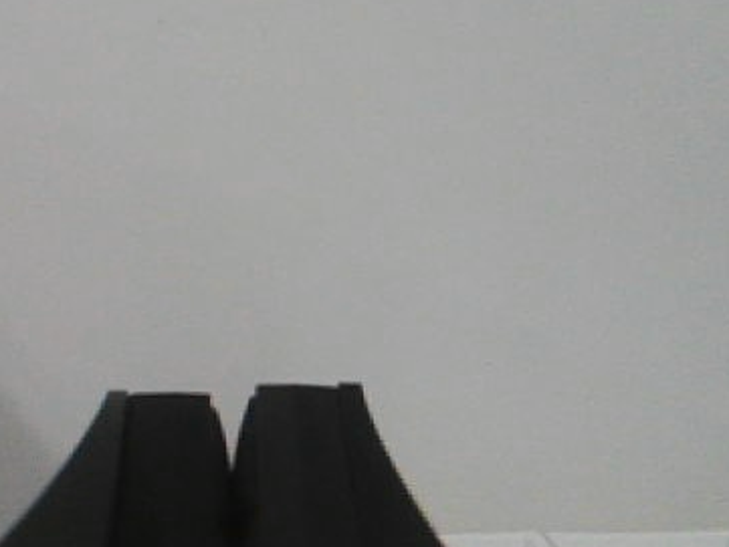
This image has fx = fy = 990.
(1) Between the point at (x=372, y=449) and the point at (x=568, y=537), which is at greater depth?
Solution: The point at (x=568, y=537).
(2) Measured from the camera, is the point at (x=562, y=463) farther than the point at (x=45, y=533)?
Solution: Yes.
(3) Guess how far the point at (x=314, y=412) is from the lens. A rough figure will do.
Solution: About 10 centimetres.
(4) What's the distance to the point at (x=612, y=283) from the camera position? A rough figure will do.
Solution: About 89 centimetres.
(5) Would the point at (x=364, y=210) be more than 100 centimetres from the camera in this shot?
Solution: No.
